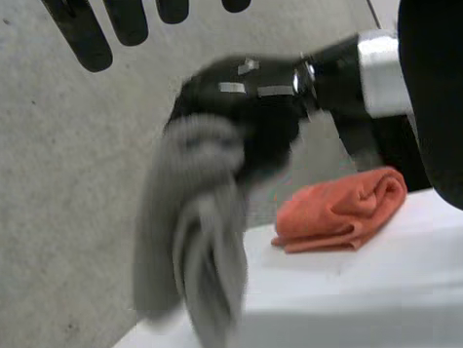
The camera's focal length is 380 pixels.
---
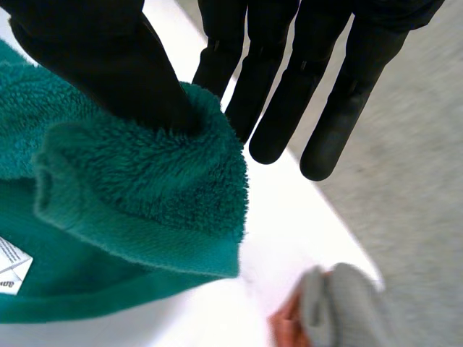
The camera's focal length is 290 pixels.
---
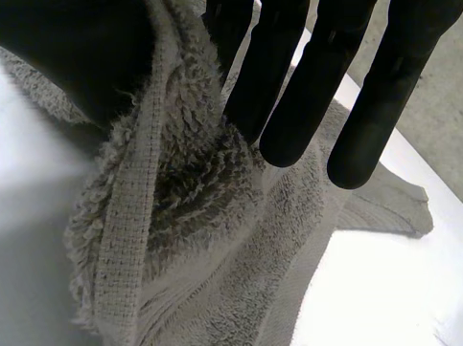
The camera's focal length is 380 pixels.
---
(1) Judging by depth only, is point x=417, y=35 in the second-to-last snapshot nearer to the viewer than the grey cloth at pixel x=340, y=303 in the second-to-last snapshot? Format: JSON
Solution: {"estimate": false}
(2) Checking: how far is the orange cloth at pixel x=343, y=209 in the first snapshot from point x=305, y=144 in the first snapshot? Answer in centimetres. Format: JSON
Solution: {"estimate_cm": 79.9}
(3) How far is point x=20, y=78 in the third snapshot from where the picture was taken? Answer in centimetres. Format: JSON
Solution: {"estimate_cm": 17.3}
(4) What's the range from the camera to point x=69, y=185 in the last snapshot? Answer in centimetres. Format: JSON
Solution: {"estimate_cm": 15.7}
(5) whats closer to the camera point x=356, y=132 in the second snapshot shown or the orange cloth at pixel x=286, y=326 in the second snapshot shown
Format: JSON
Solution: {"estimate": "orange cloth at pixel x=286, y=326 in the second snapshot shown"}
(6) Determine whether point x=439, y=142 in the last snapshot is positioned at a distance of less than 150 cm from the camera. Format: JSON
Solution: {"estimate": true}
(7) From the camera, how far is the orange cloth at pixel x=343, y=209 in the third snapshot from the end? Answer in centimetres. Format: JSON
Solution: {"estimate_cm": 59.9}
